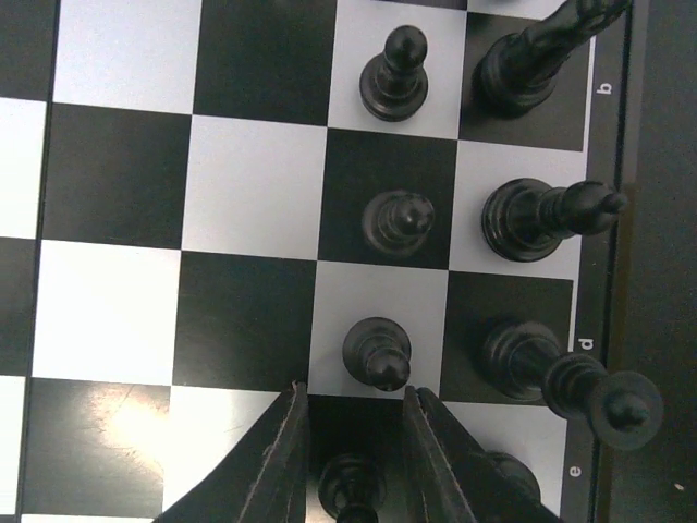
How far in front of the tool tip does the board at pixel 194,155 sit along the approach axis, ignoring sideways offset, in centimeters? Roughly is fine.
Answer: 3 centimetres
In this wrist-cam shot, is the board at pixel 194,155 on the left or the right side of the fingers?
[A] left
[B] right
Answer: A
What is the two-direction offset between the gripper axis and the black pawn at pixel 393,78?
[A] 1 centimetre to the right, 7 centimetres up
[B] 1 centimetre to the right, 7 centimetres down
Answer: A
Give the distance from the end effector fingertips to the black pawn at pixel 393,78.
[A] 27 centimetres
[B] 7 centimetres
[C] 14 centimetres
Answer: B
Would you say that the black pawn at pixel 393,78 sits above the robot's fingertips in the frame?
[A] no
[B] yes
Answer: B
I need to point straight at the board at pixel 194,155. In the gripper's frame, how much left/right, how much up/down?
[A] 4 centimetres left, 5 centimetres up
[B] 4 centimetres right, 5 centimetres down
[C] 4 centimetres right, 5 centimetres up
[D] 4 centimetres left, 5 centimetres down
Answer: A
